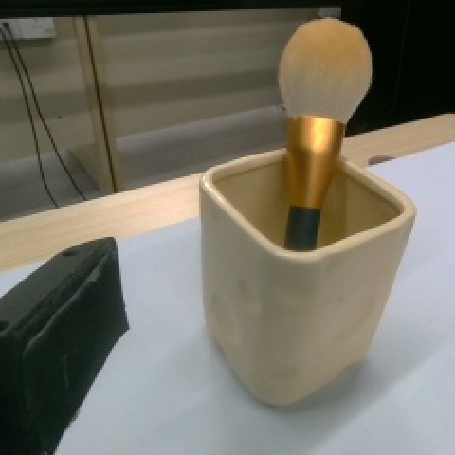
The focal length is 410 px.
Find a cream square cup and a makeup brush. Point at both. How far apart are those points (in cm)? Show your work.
Cream square cup: at (292, 302), depth ≈ 16.7 cm
Makeup brush: at (327, 61), depth ≈ 19.4 cm
Difference in the image plane ≈ 11.0 cm
Depth difference = 19.4 - 16.7 = 2.7 cm
Straight-line distance = √(difference in the image plane² + depth difference²) = √(11.0² + 2.7²) = 11.3 cm
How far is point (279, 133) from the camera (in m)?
2.062
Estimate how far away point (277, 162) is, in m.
0.221
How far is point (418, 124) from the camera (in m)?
0.622
